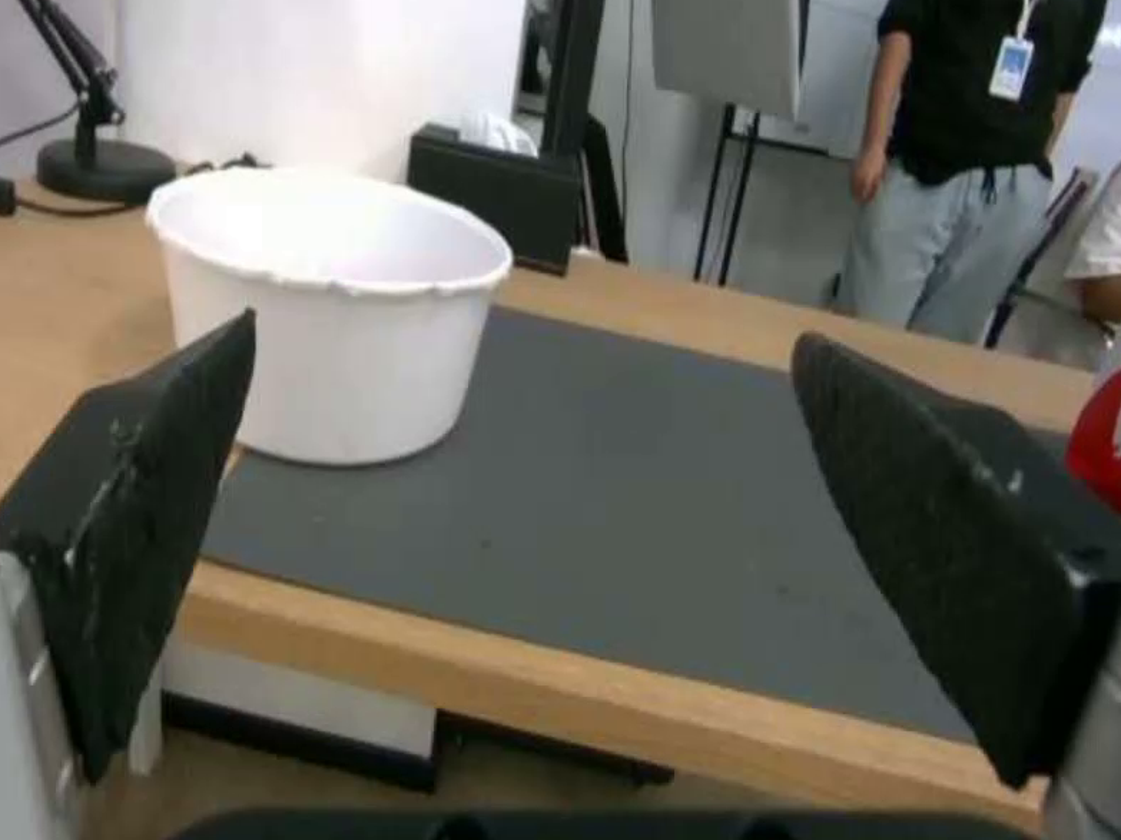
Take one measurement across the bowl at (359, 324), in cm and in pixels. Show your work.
Physical size ≈ 18.1 cm
Edge pixels: (168, 287), (478, 347)
Size in pixels = sqrt((478 - 168)^2 + (347 - 287)^2) = 316 px
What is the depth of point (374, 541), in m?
0.357
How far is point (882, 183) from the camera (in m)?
2.020
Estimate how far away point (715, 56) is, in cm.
195.3
